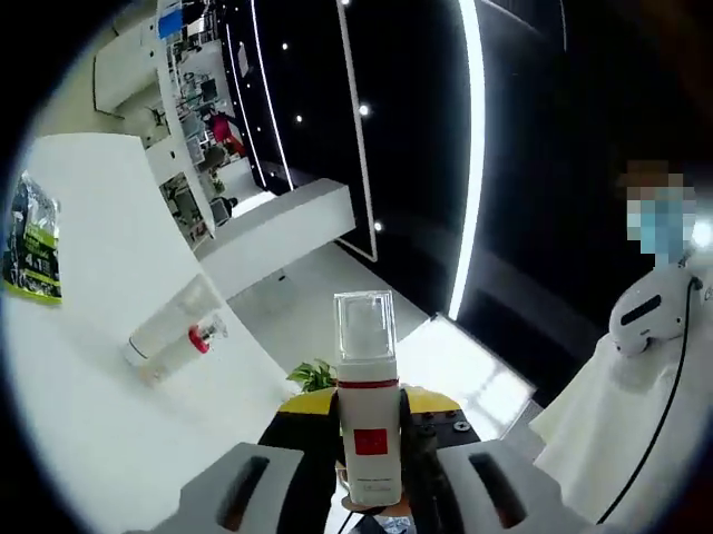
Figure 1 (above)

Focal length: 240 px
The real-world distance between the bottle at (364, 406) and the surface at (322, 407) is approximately 0.02 meters.
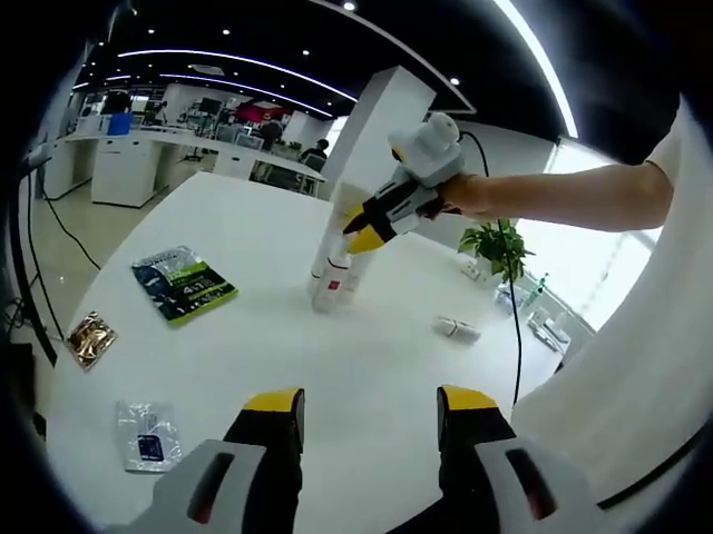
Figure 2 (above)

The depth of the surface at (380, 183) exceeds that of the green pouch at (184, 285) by 2.61 meters.
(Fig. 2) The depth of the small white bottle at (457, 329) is 0.46 meters.
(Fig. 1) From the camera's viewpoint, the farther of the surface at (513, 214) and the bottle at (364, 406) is the surface at (513, 214).
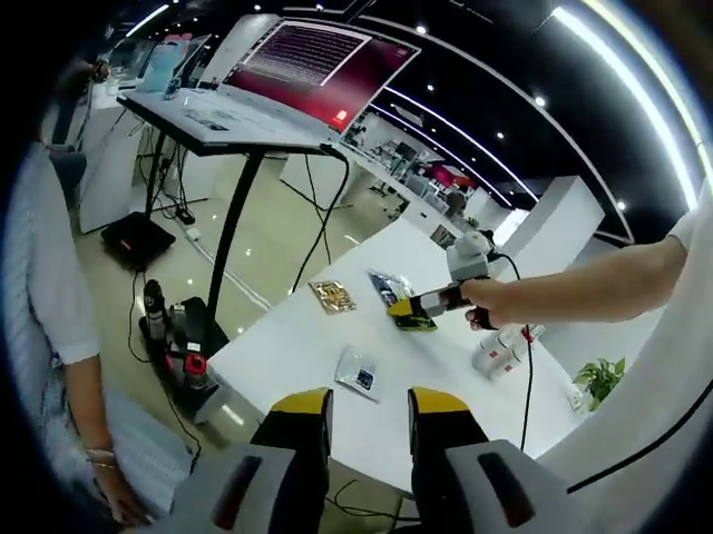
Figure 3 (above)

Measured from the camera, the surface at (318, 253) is 2.00 meters away.
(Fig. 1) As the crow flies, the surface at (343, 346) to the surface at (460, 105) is 2.27 meters.
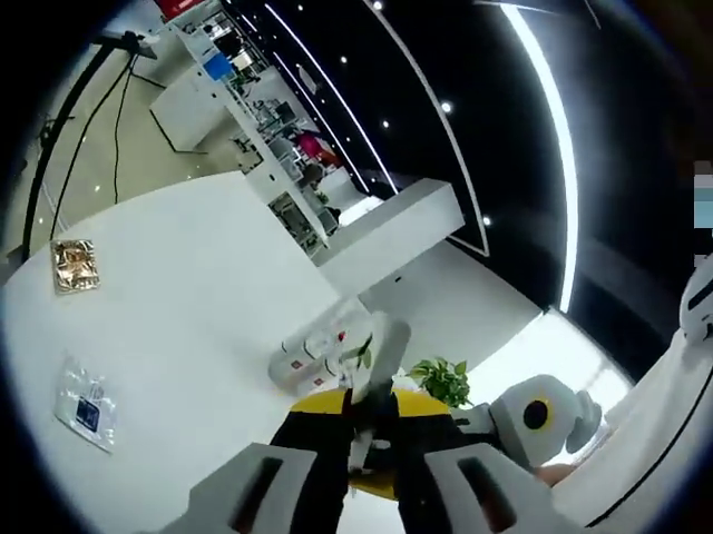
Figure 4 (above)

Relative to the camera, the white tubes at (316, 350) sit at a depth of 0.35 meters.
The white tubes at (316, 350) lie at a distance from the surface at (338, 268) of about 2.66 meters.
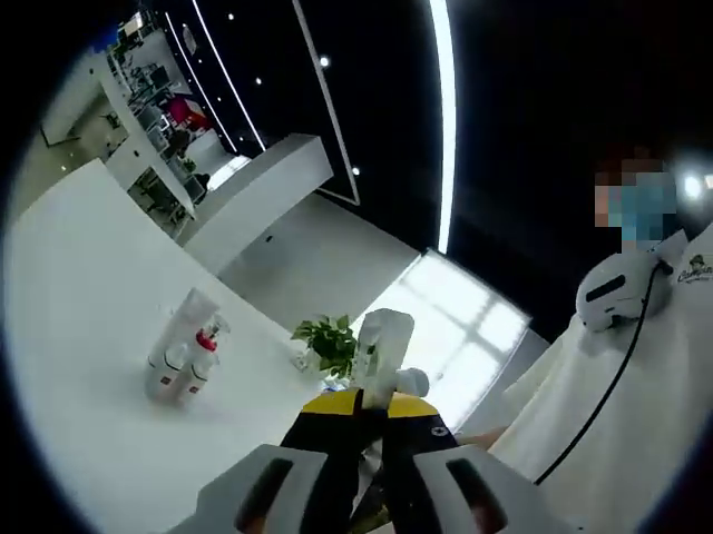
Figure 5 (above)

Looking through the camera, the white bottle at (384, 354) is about 0.09 meters away.
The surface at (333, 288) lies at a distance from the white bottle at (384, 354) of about 2.96 meters.
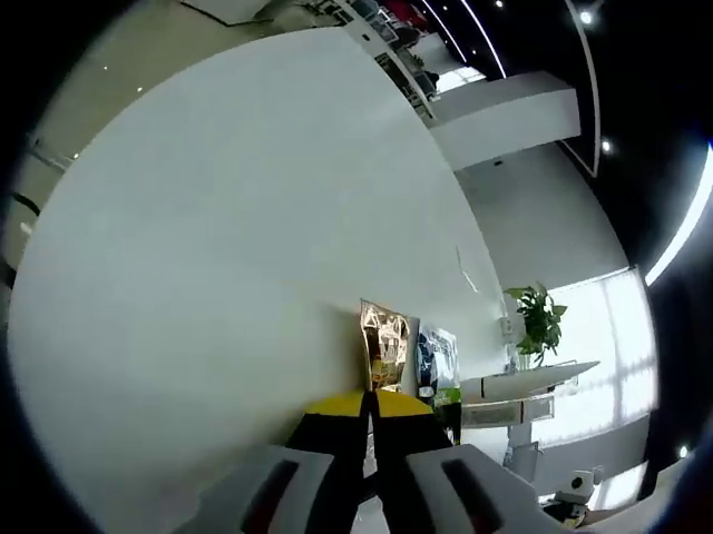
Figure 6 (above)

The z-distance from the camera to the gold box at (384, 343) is 0.13 meters.
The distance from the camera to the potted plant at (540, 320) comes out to 0.89 meters.
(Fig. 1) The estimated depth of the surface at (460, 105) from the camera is 1.51 meters.
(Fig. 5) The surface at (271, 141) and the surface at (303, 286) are 3.20 meters apart.
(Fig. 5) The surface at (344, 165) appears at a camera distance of 3.02 meters.
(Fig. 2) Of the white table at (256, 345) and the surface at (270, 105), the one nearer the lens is the white table at (256, 345).
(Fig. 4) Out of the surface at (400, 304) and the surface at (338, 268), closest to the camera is the surface at (338, 268).
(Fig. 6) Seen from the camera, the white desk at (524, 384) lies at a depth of 0.20 meters.
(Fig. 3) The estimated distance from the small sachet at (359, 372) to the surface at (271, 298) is 1.17 meters.
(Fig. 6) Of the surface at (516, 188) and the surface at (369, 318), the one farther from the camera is the surface at (516, 188).
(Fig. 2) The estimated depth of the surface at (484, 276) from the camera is 1.05 meters.
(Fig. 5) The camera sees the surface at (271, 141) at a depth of 3.87 meters.
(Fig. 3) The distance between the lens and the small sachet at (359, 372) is 0.28 meters.
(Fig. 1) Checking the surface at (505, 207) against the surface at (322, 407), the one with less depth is the surface at (322, 407).
